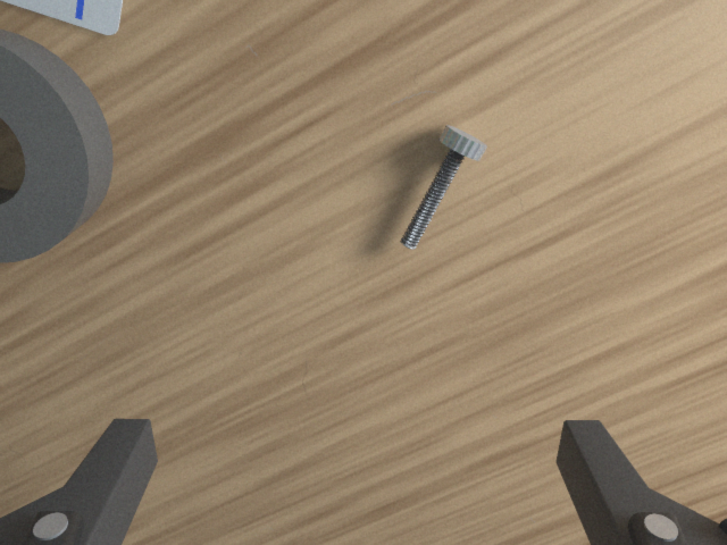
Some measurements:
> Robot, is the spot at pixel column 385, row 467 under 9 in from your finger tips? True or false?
true
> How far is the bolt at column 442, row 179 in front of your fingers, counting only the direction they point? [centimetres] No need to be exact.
around 9 cm
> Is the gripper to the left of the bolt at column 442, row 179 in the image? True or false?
true
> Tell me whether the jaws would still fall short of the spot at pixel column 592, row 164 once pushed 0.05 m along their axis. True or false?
true
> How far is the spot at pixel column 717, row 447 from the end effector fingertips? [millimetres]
around 198 mm
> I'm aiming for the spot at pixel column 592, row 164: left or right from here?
right
